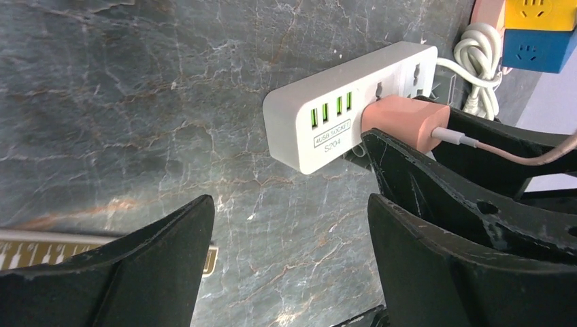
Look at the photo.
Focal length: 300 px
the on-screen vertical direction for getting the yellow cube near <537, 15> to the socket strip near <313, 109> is down
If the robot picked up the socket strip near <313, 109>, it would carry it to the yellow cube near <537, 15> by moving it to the right in the frame.
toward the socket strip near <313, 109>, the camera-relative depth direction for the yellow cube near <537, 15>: closer
